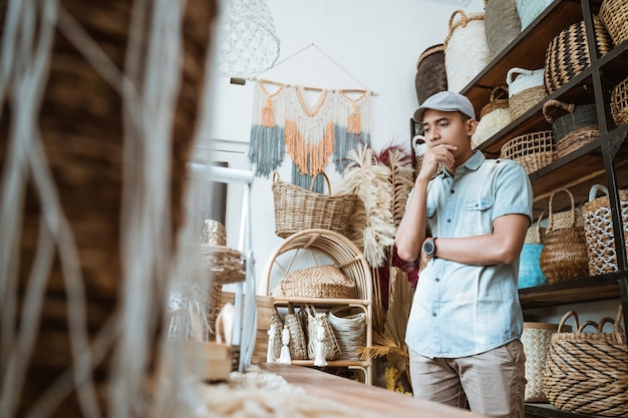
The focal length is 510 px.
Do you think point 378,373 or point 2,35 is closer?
point 2,35

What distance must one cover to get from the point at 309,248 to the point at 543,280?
4.23ft

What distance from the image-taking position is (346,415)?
34cm

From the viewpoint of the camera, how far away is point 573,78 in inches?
76.9

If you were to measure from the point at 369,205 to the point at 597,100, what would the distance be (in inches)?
50.9

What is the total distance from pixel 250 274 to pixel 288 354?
1.74 meters

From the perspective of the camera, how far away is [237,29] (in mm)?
1679

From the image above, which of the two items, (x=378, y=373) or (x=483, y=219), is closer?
(x=483, y=219)

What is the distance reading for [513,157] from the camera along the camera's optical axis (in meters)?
2.32

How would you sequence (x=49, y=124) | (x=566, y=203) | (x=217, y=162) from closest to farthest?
(x=49, y=124)
(x=566, y=203)
(x=217, y=162)

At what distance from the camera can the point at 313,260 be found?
2982 mm

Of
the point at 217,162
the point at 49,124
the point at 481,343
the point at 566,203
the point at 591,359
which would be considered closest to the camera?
the point at 49,124

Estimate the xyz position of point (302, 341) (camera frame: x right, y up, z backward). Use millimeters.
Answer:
(-57, -652, -2500)

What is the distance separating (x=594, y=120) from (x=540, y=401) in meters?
1.14

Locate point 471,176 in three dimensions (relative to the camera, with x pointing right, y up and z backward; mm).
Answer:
(443, 91, -1435)

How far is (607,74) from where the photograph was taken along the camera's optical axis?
6.04 ft

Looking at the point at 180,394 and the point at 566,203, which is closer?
the point at 180,394

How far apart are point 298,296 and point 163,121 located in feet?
7.70

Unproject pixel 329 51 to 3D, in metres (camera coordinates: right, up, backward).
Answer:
(0.10, 1.05, -3.38)

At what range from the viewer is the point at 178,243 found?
0.26m

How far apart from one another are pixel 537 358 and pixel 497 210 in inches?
43.1

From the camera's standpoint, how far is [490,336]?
4.04ft

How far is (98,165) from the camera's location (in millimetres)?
222
